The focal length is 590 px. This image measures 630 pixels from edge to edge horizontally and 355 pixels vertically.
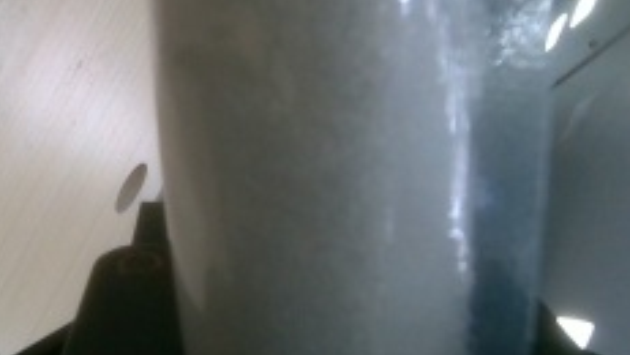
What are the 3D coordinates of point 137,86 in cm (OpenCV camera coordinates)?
(-13.0, -6.7, 41.7)

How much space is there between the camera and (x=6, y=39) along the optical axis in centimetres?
24.7

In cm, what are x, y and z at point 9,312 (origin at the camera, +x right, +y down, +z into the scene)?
(-21.2, 9.5, 39.0)

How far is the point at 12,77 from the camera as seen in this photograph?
264mm

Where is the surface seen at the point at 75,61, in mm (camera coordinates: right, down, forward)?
(-135, -65, 315)

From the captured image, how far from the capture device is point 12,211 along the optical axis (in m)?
0.325

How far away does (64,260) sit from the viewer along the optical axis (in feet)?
1.441

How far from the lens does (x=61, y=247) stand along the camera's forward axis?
0.422 meters

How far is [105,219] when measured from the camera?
483mm

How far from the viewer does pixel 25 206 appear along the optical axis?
0.338m

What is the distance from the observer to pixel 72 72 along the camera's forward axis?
1.036 ft

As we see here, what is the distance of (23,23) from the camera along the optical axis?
0.832 feet
